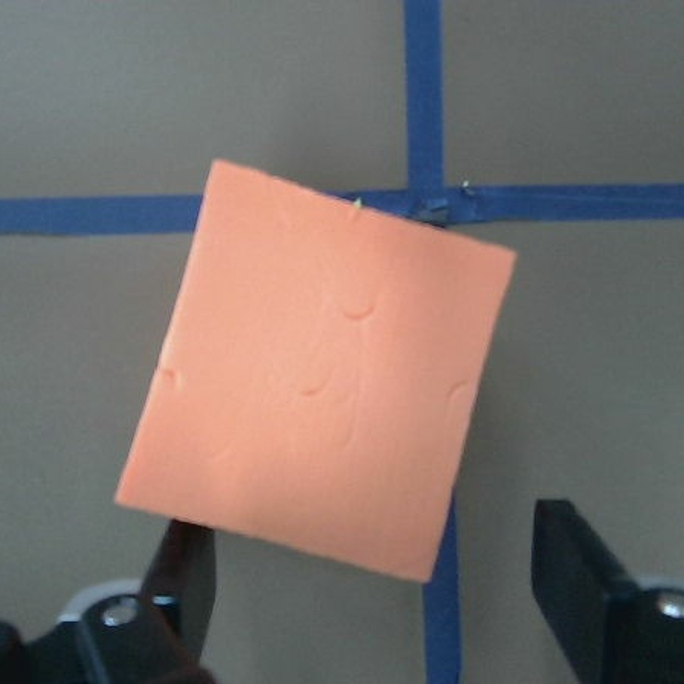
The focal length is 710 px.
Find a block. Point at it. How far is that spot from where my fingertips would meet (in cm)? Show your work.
Where the fingertips would meet: pixel (373, 536), depth ≈ 15.9 cm
Block: pixel (304, 420), depth ≈ 13.0 cm
Ahead = object depth − fingertip depth = 13.0 − 15.9 = -2.9 cm
Right of the fingertips ≈ -1.5 cm
Down from the fingertips ≈ -2.8 cm
Total distance = √(ahead² + right² + down²) = √((-2.9)² + (-1.5)² + (-2.8)²) = 4.3 cm
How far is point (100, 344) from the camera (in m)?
0.188
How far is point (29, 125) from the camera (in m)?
0.186
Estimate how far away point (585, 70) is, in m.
0.204
